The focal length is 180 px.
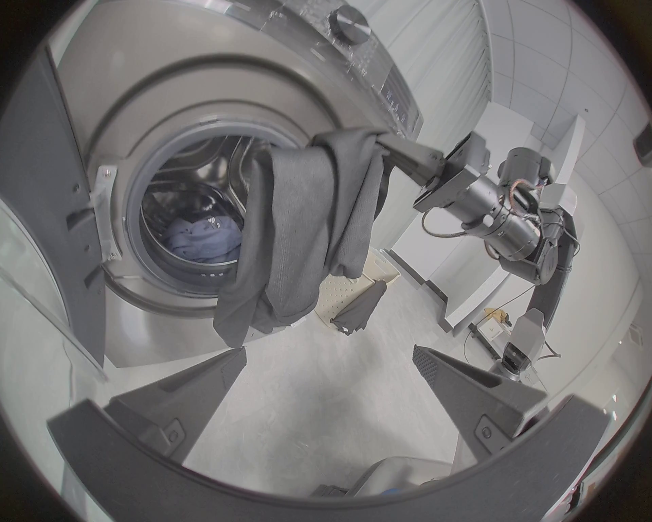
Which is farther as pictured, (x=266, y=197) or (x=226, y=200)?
(x=226, y=200)

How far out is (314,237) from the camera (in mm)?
150

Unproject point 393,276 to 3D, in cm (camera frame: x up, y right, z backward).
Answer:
(-9.1, 37.7, -93.6)

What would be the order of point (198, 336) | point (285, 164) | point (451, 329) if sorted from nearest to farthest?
point (285, 164) → point (198, 336) → point (451, 329)

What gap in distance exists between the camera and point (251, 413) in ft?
1.274

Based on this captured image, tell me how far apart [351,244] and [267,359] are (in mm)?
592

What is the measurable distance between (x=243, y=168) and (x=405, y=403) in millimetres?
1160

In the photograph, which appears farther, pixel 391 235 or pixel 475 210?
pixel 391 235

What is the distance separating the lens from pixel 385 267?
98.8 cm

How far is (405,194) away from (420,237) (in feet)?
2.784

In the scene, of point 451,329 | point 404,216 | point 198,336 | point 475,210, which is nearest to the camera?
point 475,210

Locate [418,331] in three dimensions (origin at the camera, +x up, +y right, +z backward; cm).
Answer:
(-57.3, 75.0, -125.9)

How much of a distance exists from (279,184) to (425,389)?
1.196 meters

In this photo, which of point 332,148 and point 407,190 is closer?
point 332,148

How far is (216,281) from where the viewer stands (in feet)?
1.118

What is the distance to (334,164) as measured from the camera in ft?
0.420

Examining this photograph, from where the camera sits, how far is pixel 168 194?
1.222 feet

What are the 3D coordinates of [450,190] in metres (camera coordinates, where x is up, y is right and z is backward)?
(0.061, 0.109, -0.128)

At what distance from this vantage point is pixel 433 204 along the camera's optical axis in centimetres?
16.1

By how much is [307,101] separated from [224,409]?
0.703m

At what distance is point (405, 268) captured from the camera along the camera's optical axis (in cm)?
242.8

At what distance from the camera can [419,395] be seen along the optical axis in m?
0.728
